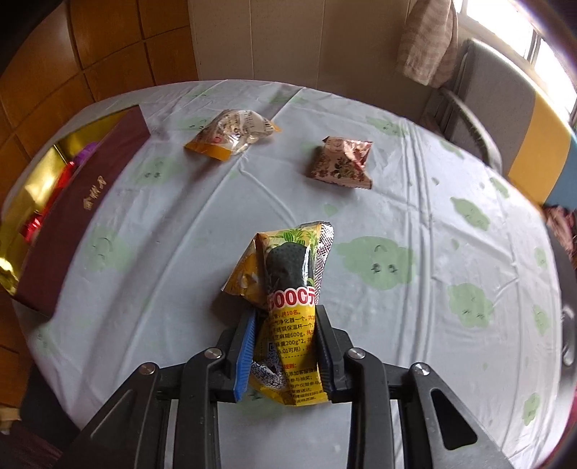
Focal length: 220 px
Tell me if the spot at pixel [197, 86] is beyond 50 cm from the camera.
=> no
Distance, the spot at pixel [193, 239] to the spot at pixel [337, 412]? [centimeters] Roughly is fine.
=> I get 16 cm.
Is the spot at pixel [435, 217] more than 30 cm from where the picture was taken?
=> no
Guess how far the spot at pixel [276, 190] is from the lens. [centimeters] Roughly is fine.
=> Looks like 18 cm.
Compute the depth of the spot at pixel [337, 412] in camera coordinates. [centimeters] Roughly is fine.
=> The spot at pixel [337, 412] sits about 11 cm away.
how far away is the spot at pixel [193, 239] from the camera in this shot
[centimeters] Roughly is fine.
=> Somewhere near 16 cm.
